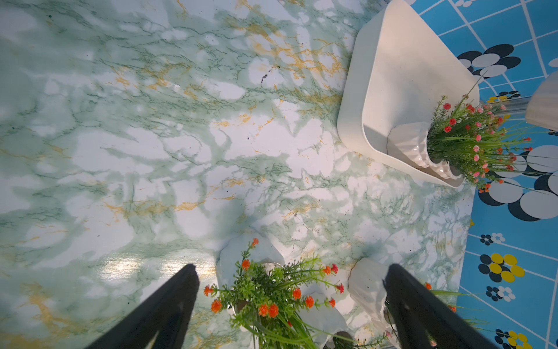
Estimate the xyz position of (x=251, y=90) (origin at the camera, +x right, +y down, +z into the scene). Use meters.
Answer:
(-0.056, -0.106, 0.301)

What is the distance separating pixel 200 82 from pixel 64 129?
152 mm

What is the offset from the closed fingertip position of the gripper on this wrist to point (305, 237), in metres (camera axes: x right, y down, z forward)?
(0.033, 0.075, 0.265)

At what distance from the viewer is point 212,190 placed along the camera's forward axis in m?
0.28

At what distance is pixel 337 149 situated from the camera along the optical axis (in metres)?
0.39

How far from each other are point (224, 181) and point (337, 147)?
0.727ft

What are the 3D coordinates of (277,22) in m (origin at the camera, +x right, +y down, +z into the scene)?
(-0.016, -0.214, 0.315)

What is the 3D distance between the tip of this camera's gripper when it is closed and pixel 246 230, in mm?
228

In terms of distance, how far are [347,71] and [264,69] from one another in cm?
17.7

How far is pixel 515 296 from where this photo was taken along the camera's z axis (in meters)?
0.58

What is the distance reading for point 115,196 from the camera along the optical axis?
9.15 inches

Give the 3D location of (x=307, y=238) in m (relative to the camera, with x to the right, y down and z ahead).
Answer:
(0.038, 0.129, 0.363)

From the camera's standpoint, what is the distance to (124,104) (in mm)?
232

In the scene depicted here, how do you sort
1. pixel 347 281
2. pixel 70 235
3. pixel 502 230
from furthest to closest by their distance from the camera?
pixel 502 230 → pixel 347 281 → pixel 70 235

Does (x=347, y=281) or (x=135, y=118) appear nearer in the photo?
(x=135, y=118)

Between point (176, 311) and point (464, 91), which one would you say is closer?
point (176, 311)

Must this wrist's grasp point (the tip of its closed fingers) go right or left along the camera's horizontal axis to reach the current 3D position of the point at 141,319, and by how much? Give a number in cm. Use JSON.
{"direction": "left", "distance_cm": 4.6}

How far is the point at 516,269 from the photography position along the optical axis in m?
0.59

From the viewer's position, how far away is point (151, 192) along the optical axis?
0.816 feet

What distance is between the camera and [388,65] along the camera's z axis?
43.5cm

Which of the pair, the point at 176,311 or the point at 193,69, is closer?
the point at 176,311

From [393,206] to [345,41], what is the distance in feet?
1.19

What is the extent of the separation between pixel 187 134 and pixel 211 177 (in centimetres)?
6.4

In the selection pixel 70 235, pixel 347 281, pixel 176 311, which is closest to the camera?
pixel 176 311

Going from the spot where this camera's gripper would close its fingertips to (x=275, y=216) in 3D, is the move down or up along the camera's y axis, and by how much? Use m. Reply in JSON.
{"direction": "down", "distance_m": 0.032}

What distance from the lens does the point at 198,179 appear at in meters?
0.27

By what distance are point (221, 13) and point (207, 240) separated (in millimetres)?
304
